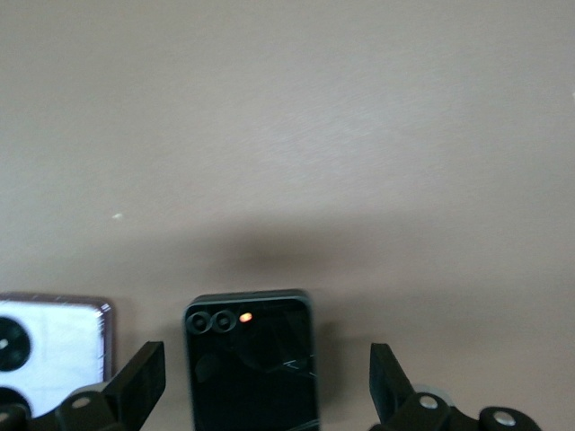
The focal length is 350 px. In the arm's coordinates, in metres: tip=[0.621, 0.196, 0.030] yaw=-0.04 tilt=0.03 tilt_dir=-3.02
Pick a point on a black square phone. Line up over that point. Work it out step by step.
Black square phone: at (253, 359)
Spot straight below the gripper: (272, 330)
Error right in the picture ~ -0.011 m
Error up in the picture ~ -0.016 m
Picture right, in the arm's axes = (cos(yaw), sin(yaw)) = (cos(-0.04), sin(-0.04)) = (0.999, -0.040)
Picture up, in the arm's axes = (-sin(yaw), cos(yaw)) = (0.040, 0.999)
Move = error right * picture right + error up * picture up = -0.011 * (0.999, -0.040) + (-0.016) * (0.040, 0.999) = (-0.012, -0.016) m
New position = tip + move = (0.621, 0.196) + (-0.012, -0.016) = (0.609, 0.180) m
Distance to move = sqrt((-0.012)**2 + (-0.016)**2) = 0.02000 m
Lined up to begin with (within 0.02 m)? 0.02000 >= 0.02, so no
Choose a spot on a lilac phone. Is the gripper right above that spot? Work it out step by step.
Lilac phone: at (48, 346)
Spot straight below the gripper: (272, 330)
Error right in the picture ~ -0.125 m
Error up in the picture ~ -0.008 m
Picture right, in the arm's axes = (cos(yaw), sin(yaw)) = (cos(-0.04), sin(-0.04)) = (0.999, -0.040)
Picture up, in the arm's axes = (-sin(yaw), cos(yaw)) = (0.040, 0.999)
Move = error right * picture right + error up * picture up = -0.125 * (0.999, -0.040) + (-0.008) * (0.040, 0.999) = (-0.125, -0.003) m
New position = tip + move = (0.621, 0.196) + (-0.125, -0.003) = (0.496, 0.193) m
Distance to move = sqrt((-0.125)**2 + (-0.003)**2) = 0.125 m
Lined up (within 0.02 m)? 0.125 >= 0.02, so no
